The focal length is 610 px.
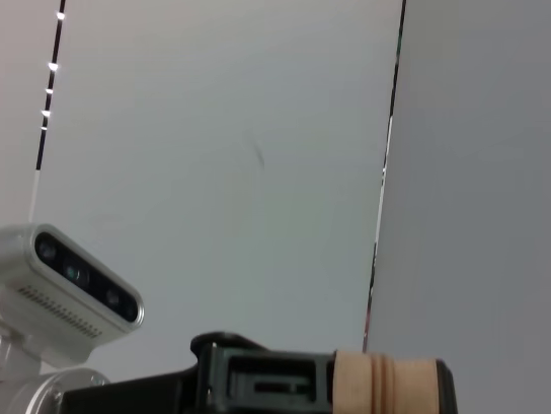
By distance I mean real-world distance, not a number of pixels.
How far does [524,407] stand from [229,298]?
344 millimetres

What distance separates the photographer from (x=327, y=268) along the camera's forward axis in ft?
2.626

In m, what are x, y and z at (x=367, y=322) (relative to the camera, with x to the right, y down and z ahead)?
(0.127, 0.160, 0.850)

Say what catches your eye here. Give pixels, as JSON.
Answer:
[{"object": "zipper tape", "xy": [381, 405]}]

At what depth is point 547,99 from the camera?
0.672 metres

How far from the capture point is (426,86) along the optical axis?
0.826 meters

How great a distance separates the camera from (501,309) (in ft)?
2.233

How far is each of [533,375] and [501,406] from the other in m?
0.052

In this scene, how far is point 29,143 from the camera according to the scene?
25.47 inches

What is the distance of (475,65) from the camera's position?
76.5 centimetres

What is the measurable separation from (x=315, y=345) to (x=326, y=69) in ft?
1.173

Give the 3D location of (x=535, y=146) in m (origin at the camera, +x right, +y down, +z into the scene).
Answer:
(0.282, -0.065, 0.676)

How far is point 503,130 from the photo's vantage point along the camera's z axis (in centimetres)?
71.4

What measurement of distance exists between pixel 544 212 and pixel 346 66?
31.4cm

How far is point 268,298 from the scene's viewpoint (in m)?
0.762
